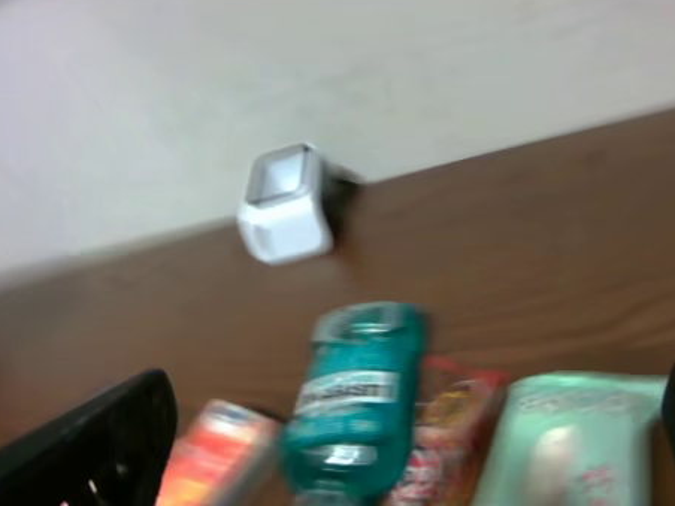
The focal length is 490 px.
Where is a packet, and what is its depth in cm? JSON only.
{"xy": [569, 460], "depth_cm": 21.0}
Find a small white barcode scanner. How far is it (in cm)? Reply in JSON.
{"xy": [300, 190], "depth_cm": 50.3}
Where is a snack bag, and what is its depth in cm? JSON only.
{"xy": [463, 391], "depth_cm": 27.9}
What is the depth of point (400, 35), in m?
0.54
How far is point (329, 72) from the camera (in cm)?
56.6
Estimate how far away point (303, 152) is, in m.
0.55
